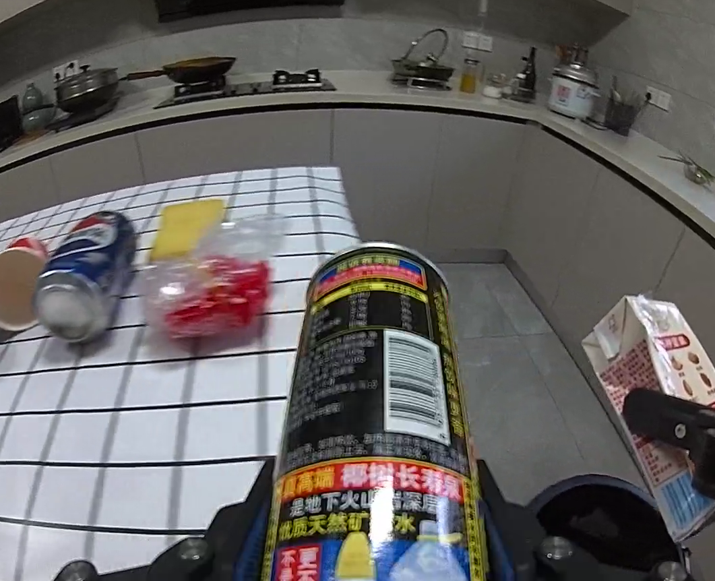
Estimate the camera's range to the surface at (59, 232). Measure in meters.
Answer: 0.4 metres.
Tell me the distance between the camera and the surface at (500, 293). Measure in meters.
Answer: 1.9 metres.
What's the z-distance of the surface at (335, 18) from the camera? Measure in meters.
Answer: 1.7 metres.
